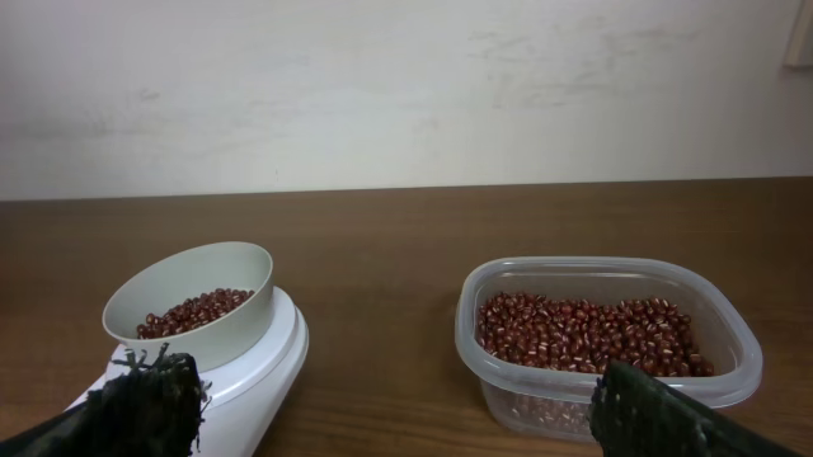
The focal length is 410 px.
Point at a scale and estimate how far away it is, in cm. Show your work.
Position in the image: (252, 381)
Edges: (225, 364), (284, 398)
Span in the image = sqrt((284 - 225)**2 + (398 - 364)**2) = 68 px
Physical span ~ 4.8 cm
Distance = focal length * physical span / span in the image = 410 * 4.8 / 68 = 28.9 cm
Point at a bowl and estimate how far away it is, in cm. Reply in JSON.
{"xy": [226, 265], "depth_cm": 36.3}
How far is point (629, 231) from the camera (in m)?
0.47
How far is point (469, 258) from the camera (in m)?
0.46
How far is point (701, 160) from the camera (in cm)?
55.2
